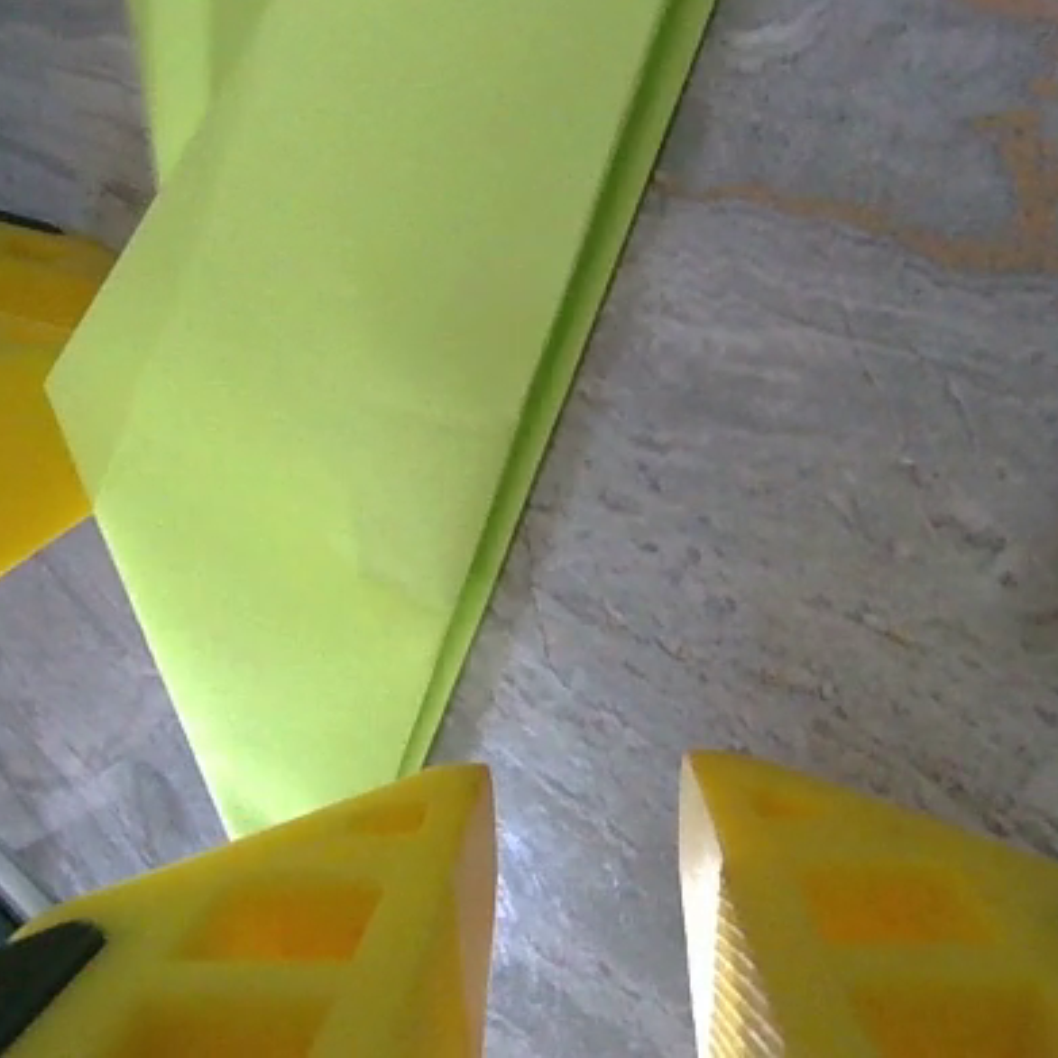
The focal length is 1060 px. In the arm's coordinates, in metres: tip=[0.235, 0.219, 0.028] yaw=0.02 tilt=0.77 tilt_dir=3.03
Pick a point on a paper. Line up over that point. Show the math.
Paper: pixel (312, 380)
Spot straight below the gripper: (692, 733)
Error right in the picture ~ -0.044 m
Error up in the picture ~ 0.030 m
Picture right, in the arm's axes = (cos(yaw), sin(yaw)) = (cos(0.02), sin(0.02)) = (1.000, 0.020)
Picture up, in the arm's axes = (-sin(yaw), cos(yaw)) = (-0.020, 1.000)
Move = error right * picture right + error up * picture up = -0.044 * (1.000, 0.020) + 0.030 * (-0.020, 1.000) = (-0.045, 0.029) m
Goal = tip + move = (0.235, 0.219) + (-0.045, 0.029) = (0.190, 0.248) m
Distance to move = sqrt((-0.045)**2 + 0.029**2) = 0.054 m
Lined up to begin with (within 0.02 m)? 0.054 >= 0.02, so no
